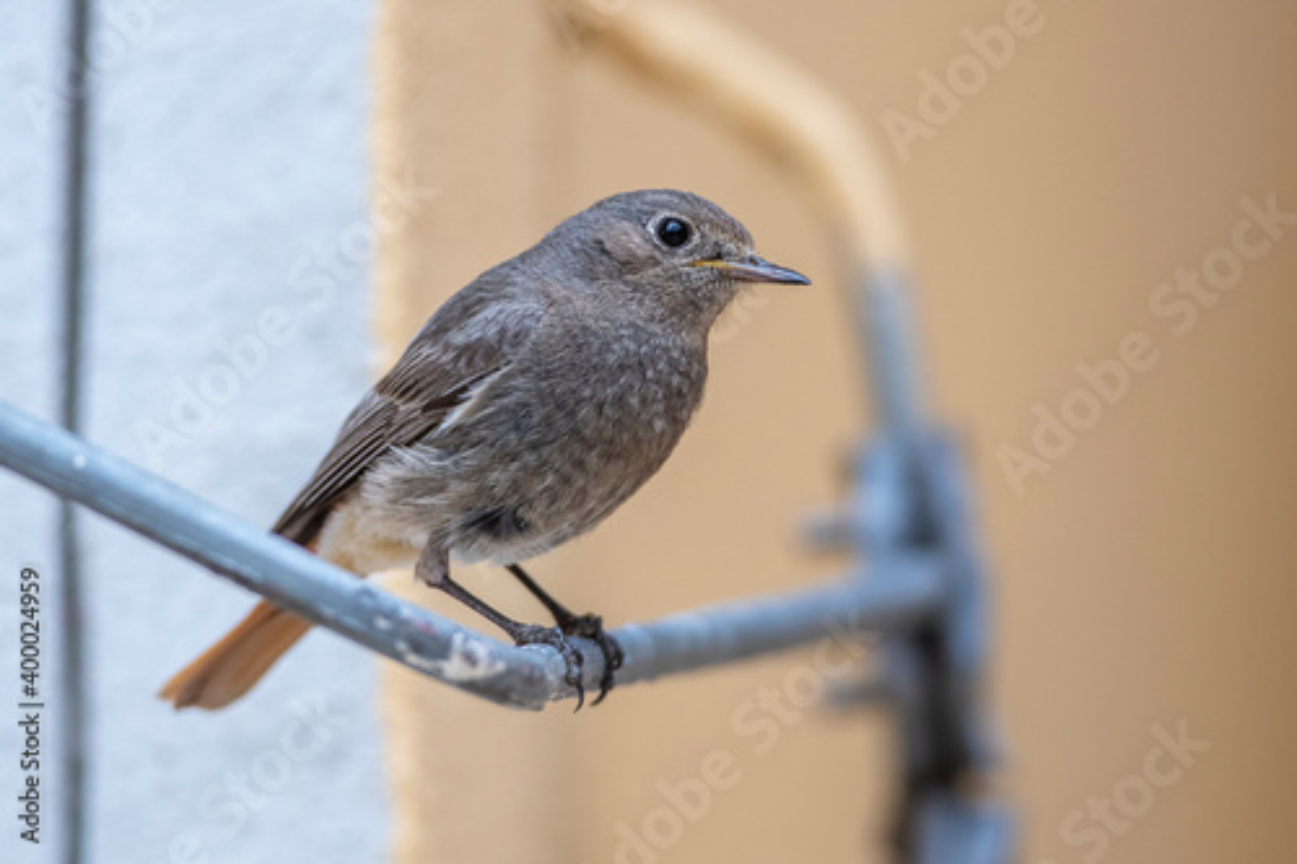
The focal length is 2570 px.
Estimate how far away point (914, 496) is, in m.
0.49
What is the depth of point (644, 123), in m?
0.40
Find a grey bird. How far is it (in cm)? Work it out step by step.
Location: (514, 419)
Endpoints: (177, 704), (737, 221)
Size in the image = sqrt((737 - 177)^2 + (704 - 221)^2) = 740 px
Real size ≈ 12.6 cm
Depth = focal length * real size / size in the image = 2570 * 12.6 / 740 = 43.8 cm
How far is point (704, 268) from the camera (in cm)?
40.9
